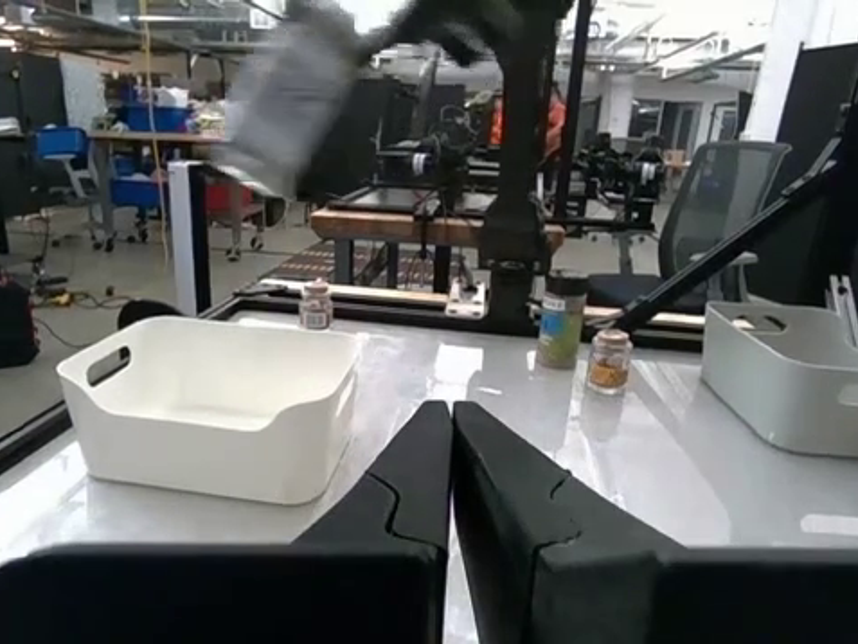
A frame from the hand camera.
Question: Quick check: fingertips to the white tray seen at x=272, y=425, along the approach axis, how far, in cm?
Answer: 22.0

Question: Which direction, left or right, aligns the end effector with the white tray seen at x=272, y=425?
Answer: left

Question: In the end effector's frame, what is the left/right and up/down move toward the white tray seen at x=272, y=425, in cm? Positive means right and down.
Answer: -9.0, 12.3

